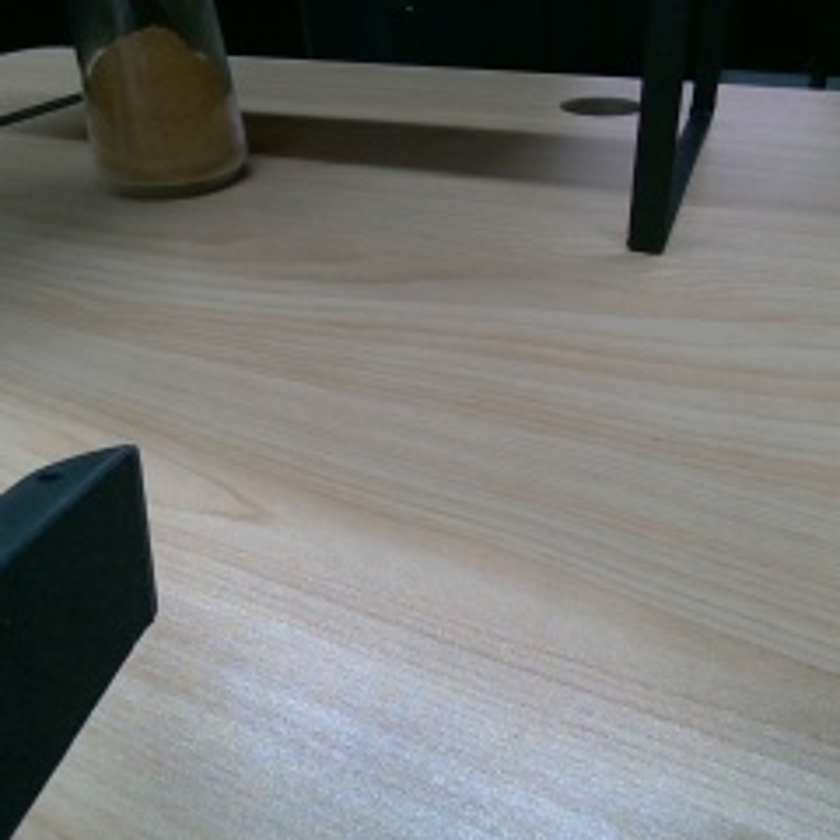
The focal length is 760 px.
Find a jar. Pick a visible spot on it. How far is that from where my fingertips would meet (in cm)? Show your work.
Where the fingertips would meet: at (492, 478), depth ≈ 11.2 cm
Jar: at (169, 145), depth ≈ 39.1 cm
Forward = object depth − fingertip depth = 39.1 − 11.2 = 27.9 cm
Right of the fingertips ≈ -14.4 cm
Down from the fingertips ≈ -15.2 cm
Total distance = √(forward² + right² + down²) = √(27.9² + (-14.4)² + (-15.2)²) = 34.9 cm
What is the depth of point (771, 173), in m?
0.418
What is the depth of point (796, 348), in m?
0.267
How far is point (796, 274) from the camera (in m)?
0.315
